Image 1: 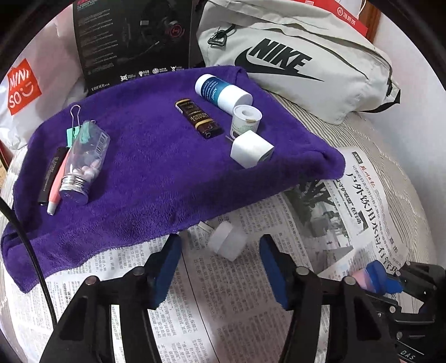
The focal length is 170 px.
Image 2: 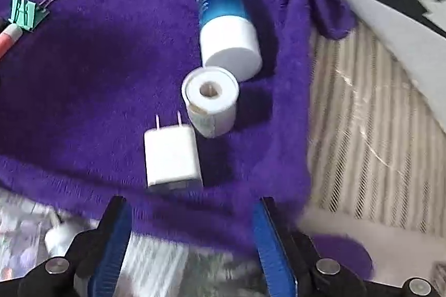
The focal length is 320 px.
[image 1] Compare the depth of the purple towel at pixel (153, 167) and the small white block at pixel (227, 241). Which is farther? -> Probably the purple towel.
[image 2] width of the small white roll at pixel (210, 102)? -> Around 0.028 m, I'd say.
